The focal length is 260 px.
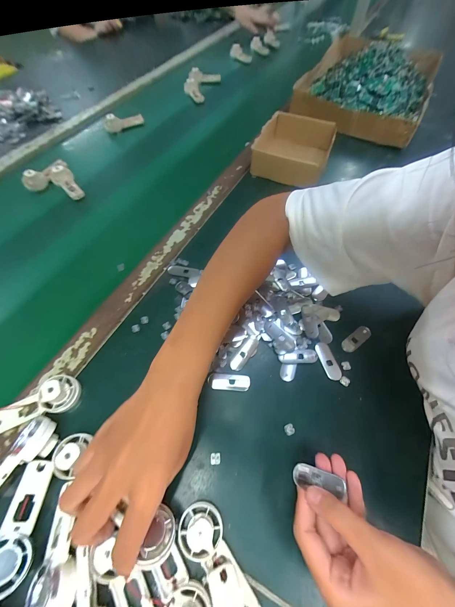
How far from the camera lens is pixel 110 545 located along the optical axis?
219mm

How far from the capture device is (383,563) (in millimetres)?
173

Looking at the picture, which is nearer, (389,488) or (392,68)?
(389,488)

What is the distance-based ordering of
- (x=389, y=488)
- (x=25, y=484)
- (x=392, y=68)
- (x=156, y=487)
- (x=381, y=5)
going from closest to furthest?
(x=156, y=487)
(x=25, y=484)
(x=389, y=488)
(x=392, y=68)
(x=381, y=5)

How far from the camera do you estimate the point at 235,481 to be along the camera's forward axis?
0.267 metres

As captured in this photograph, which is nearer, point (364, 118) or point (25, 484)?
point (25, 484)

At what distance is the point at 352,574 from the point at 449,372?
18.1cm

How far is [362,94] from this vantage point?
0.583m

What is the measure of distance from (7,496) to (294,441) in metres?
0.295

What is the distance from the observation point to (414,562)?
0.174 metres

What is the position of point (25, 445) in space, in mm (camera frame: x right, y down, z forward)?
(-196, 138, 251)

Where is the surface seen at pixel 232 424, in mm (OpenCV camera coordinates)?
(6, 137, 293)

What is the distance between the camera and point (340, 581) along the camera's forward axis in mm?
179

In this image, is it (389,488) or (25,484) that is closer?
(25,484)

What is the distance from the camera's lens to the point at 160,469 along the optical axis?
208mm

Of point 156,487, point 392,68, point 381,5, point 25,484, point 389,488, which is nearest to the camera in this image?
point 156,487

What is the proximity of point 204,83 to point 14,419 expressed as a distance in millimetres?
871

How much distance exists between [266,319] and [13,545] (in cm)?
32.6

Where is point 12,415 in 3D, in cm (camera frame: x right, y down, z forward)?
(-23.9, 12.5, 28.8)

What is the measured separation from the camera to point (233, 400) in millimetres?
306

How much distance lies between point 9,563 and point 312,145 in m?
0.795

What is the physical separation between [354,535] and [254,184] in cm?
52.4

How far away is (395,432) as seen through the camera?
29.5cm
